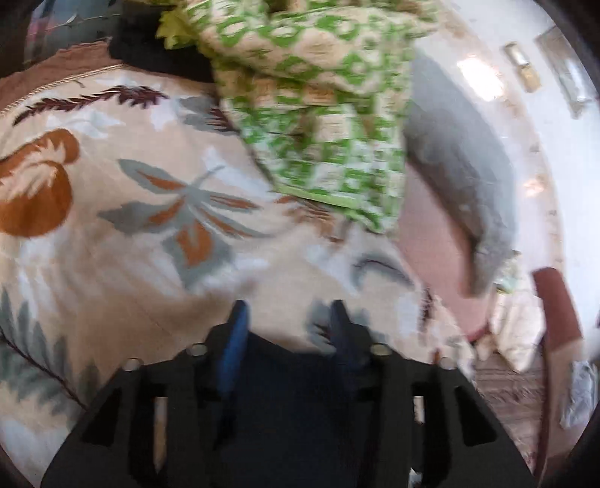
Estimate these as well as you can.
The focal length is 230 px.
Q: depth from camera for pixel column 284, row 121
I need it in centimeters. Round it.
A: Depth: 29cm.
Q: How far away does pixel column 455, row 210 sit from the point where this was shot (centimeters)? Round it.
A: It's 43cm away.
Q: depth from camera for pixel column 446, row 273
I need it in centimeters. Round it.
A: Looks like 51cm.
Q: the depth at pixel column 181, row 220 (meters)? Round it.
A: Its depth is about 0.17m.
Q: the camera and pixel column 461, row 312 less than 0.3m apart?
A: no
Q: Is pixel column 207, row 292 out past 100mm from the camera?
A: yes
